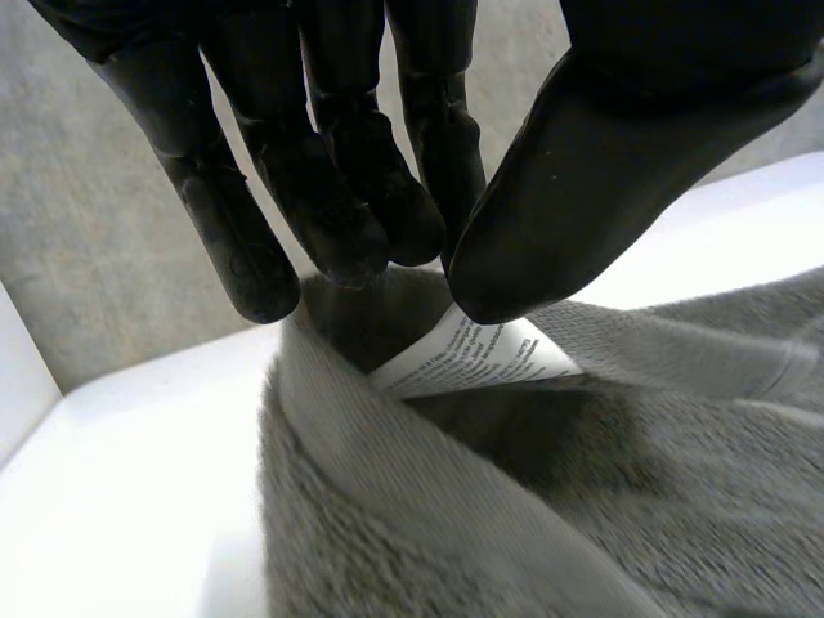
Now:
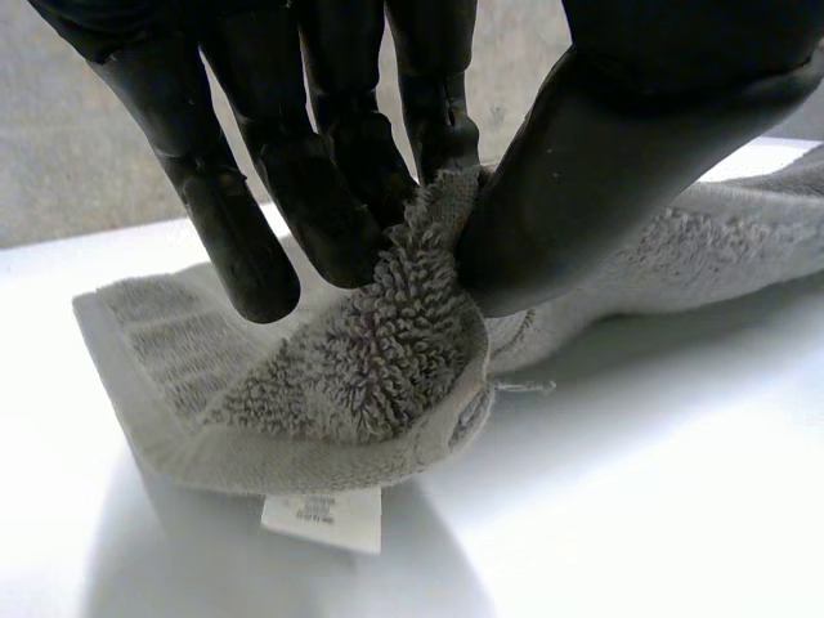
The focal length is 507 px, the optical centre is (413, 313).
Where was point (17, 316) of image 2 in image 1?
[185, 430]
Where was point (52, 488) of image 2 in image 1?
out of view
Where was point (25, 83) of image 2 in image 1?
[172, 212]
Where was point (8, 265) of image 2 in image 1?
[165, 375]
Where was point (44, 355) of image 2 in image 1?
[218, 474]
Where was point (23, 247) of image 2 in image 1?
[174, 355]
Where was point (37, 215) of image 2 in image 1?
[184, 324]
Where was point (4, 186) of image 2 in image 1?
[157, 302]
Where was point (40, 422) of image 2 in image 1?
[233, 551]
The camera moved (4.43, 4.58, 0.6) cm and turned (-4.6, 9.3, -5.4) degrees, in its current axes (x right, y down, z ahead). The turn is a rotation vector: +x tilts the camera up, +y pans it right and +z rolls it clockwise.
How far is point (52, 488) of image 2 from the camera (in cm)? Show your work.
In image 1: out of view, so can't triangulate
Depth ≈ 24.5 cm
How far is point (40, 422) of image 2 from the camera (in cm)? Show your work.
In image 1: (233, 551)
Lens distortion: small
Without the rotation = (233, 551) rotated by (4.6, -9.3, 5.4) degrees = (121, 497)
Parallax in x = 121 - 40 = 81 px
Pixels from centre = 121 - 413 = -292 px
Depth = (focal length · move right - pixels from centre · move ahead) / parallax = (507 · 4.43 - (-292) · 0.6) / 81 = (2246.01 - (-175.2)) / 81 = 2421.21 / 81 = 29.9 cm
